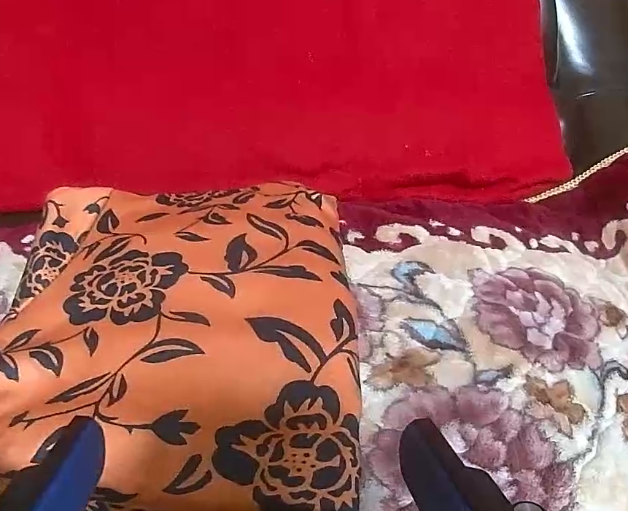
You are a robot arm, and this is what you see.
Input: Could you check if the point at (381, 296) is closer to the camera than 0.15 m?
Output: No.
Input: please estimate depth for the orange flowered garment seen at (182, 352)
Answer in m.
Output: 0.230 m.
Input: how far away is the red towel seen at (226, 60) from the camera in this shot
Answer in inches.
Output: 17.0 in.
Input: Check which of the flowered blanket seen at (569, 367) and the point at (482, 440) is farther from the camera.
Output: The flowered blanket seen at (569, 367).
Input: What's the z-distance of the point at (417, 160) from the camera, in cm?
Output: 47.1 cm.
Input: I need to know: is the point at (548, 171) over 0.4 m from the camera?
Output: Yes.
